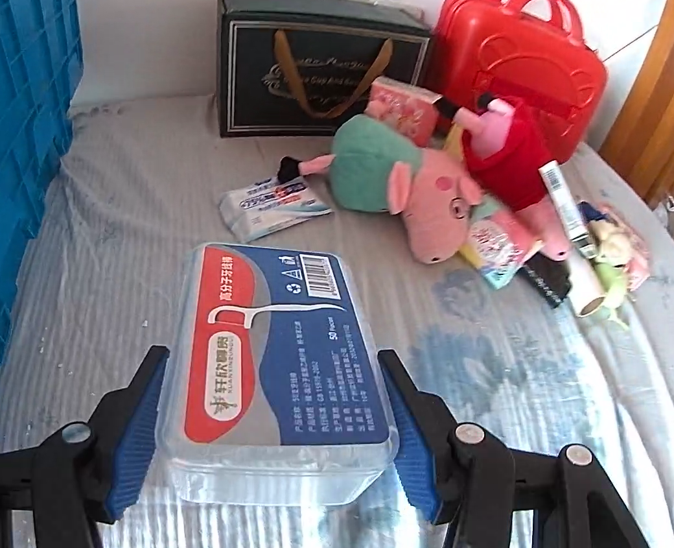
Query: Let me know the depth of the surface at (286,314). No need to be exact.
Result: Its depth is about 11cm.
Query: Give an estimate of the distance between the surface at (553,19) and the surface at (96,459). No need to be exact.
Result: About 76cm, straight-line.
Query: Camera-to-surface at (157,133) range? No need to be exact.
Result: Close to 48cm.
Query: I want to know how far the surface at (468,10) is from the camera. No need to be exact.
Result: Depth: 45cm.
